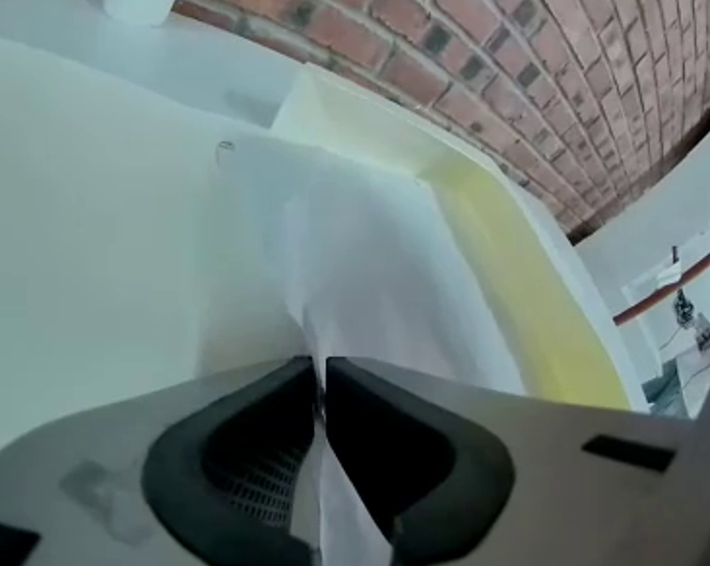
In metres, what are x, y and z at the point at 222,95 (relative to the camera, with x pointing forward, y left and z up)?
(0.167, 0.094, 0.132)

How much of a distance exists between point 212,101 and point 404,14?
27.6cm

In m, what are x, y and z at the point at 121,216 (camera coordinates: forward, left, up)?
(0.091, 0.091, 0.022)

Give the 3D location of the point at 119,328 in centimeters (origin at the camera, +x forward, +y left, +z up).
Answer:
(8.0, 7.6, -1.9)

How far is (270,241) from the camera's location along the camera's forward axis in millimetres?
138

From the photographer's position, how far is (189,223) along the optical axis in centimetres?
11.1

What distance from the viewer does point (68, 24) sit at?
9.9cm

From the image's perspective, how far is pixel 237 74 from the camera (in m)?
0.191

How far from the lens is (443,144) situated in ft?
0.710

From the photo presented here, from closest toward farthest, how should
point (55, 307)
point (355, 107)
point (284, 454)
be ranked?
point (55, 307) < point (284, 454) < point (355, 107)

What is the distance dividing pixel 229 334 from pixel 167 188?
0.070m

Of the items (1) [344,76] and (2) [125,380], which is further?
(1) [344,76]

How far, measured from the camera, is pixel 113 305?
0.265ft

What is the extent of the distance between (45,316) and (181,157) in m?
0.095

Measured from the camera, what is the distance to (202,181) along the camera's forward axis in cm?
12.3

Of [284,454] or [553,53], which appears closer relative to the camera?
[284,454]

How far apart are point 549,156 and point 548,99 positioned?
0.194 metres

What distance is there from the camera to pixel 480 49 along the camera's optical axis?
0.325m

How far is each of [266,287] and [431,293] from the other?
0.101 metres

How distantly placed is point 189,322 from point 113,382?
0.041 metres

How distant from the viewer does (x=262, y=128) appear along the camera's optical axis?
6.60 inches

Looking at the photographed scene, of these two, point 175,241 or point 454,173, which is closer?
point 175,241

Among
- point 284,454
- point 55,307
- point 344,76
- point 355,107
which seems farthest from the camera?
point 344,76
